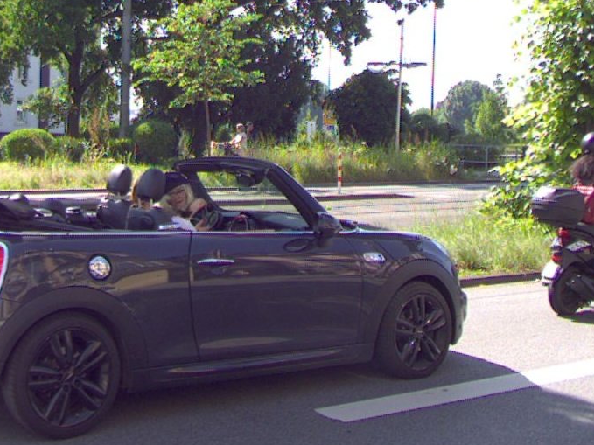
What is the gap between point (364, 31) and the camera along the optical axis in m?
44.5

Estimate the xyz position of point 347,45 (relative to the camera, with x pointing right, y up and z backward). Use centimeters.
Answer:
(250, 878, -4500)

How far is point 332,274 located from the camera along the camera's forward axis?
5.33 metres

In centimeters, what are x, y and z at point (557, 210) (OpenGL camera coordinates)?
(223, 13, -818)

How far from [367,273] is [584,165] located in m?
3.74

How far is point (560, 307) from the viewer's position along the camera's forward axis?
8337mm

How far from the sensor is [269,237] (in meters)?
5.09

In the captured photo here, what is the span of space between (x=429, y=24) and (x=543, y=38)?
46.9 metres

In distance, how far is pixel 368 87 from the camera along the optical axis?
4149 centimetres

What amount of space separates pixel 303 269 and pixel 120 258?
1.23m

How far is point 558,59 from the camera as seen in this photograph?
40.3 ft

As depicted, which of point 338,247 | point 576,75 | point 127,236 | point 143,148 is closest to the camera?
point 127,236

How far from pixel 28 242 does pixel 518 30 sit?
1088 cm

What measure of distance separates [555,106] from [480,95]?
7060 centimetres

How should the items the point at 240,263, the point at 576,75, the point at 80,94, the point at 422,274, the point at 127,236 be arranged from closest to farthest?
the point at 127,236 < the point at 240,263 < the point at 422,274 < the point at 576,75 < the point at 80,94

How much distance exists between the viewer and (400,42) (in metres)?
28.6

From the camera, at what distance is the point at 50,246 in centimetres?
423

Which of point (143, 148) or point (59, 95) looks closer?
point (143, 148)

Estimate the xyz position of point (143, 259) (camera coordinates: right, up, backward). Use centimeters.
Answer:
(-81, -19, -447)

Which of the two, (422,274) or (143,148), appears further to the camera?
(143,148)

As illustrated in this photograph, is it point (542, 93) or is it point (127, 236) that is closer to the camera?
point (127, 236)

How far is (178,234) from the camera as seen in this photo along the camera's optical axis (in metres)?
4.77

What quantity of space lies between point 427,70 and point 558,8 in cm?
4607
